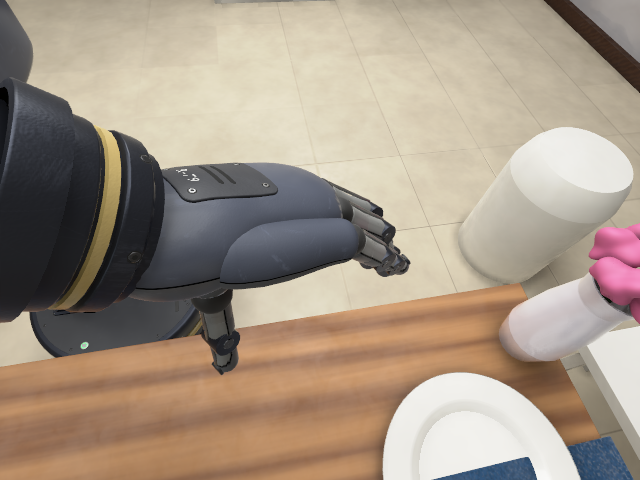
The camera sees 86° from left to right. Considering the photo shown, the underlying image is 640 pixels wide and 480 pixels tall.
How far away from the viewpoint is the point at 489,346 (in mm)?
553

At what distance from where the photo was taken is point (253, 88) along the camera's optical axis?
2027mm

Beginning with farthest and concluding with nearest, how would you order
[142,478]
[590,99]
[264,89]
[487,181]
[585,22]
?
[585,22]
[590,99]
[264,89]
[487,181]
[142,478]

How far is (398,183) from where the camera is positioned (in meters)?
1.706

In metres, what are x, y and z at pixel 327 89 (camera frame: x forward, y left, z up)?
(2.063, -0.045, 0.900)

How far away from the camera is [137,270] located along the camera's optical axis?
10.4 centimetres

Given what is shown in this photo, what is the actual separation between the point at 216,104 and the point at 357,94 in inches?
32.28

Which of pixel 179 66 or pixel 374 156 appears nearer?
pixel 374 156

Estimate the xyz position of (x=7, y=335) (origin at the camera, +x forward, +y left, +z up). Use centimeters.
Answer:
(122.5, 111.1, -33.9)

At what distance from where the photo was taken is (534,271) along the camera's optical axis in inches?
53.76

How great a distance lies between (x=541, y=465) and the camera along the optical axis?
1.512 ft

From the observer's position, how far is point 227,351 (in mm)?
207

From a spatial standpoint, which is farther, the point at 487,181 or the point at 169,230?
the point at 487,181

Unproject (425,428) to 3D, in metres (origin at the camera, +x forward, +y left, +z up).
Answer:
(0.477, -0.146, -0.261)

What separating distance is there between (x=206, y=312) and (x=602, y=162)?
4.323ft

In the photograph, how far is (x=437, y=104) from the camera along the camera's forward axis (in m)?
2.049

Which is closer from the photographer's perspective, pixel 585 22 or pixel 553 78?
pixel 553 78

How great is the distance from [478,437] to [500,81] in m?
2.351

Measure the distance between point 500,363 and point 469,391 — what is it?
3.19 inches

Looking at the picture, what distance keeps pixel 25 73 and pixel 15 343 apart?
111.2cm

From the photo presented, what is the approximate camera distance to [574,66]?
2350 millimetres

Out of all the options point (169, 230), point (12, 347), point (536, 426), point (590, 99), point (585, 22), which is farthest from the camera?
point (585, 22)

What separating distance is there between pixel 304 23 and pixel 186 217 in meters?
2.781
